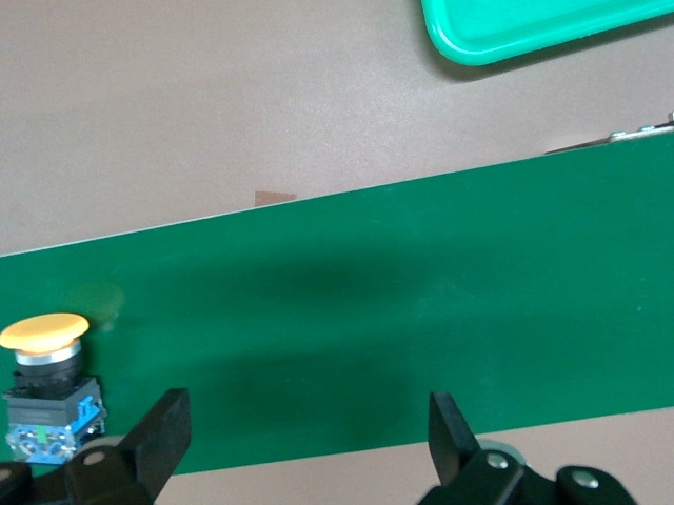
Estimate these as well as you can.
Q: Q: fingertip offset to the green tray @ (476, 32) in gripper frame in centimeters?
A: 10.1 cm right, then 19.2 cm up, then 12.2 cm forward
